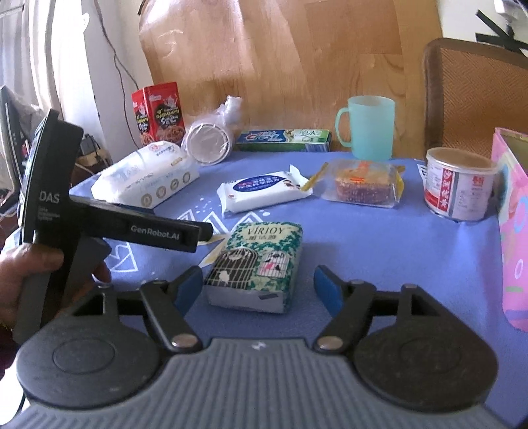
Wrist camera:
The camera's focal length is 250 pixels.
Input: Am I right that the small green tissue pack at pixel (254, 264) is wider than 0.03 m? Write 1 for yes and 0 for no.
Output: 1
Input: Who's farther from the camera here, the can at pixel (459, 183) or the wrapped cake at pixel (360, 185)?
Output: wrapped cake
Input: Work out how far the small green tissue pack at pixel (254, 264) is from the camera's viewpoint. Answer in m.
Output: 0.157
